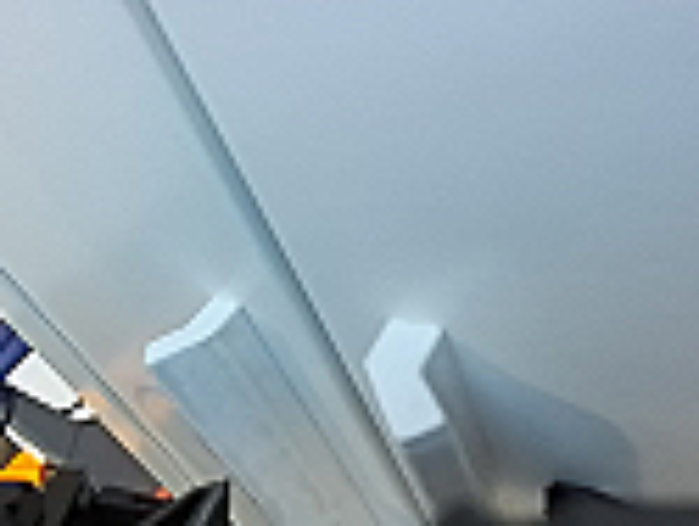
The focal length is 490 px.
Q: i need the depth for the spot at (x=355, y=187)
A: About 10.3 cm
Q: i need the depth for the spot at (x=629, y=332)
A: About 9.1 cm
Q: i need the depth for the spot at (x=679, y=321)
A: About 8.4 cm
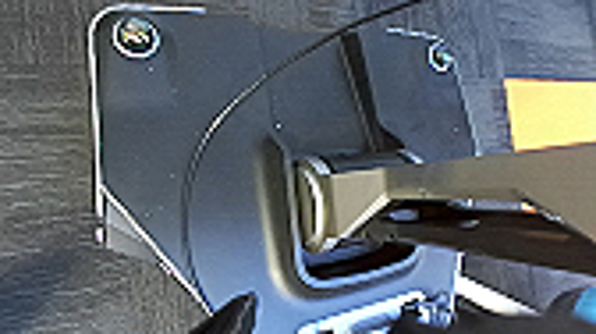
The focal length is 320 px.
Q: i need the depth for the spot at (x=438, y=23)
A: About 103.0 cm
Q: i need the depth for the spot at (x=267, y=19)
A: About 79.9 cm
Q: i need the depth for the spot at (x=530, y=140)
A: About 115.3 cm
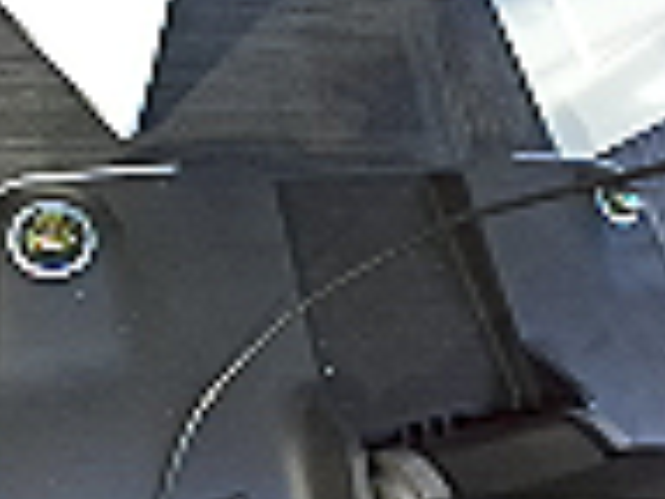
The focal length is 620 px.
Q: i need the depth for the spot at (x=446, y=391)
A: About 52.4 cm
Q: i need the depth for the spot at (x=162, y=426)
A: About 40.7 cm
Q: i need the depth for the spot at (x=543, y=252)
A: About 59.8 cm
